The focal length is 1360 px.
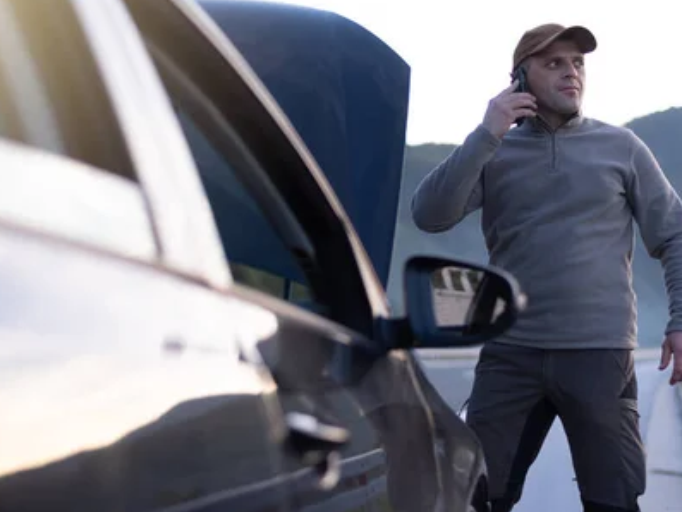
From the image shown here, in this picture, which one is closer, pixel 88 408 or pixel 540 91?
pixel 88 408

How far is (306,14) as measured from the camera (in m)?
4.21

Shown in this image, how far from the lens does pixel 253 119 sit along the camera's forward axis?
2.32 metres

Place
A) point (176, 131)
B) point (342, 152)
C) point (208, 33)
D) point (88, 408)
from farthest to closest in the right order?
1. point (342, 152)
2. point (208, 33)
3. point (176, 131)
4. point (88, 408)

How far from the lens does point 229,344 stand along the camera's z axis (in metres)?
1.56

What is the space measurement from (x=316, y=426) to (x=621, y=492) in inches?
111

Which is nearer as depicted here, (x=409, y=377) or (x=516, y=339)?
(x=409, y=377)

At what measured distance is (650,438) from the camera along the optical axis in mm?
15558

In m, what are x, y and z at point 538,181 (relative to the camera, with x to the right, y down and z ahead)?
(0.69, -0.26, 4.75)

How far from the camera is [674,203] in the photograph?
4.82 metres

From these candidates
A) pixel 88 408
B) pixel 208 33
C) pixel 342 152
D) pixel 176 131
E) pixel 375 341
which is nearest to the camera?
pixel 88 408

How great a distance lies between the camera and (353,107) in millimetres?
4201

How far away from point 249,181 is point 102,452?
135 centimetres

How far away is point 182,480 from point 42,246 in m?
0.28

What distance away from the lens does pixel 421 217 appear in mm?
4884

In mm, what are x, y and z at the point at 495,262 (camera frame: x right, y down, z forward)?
(568, 22, 5003)

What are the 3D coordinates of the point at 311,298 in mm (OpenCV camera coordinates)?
(-55, 79, 2561)

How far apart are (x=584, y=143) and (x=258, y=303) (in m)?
3.17

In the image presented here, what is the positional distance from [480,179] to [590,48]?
0.61 metres

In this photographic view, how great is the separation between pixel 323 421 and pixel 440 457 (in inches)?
36.5

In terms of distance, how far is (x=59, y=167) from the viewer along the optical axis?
4.50 feet

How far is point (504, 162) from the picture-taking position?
485cm

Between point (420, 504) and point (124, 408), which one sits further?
point (420, 504)
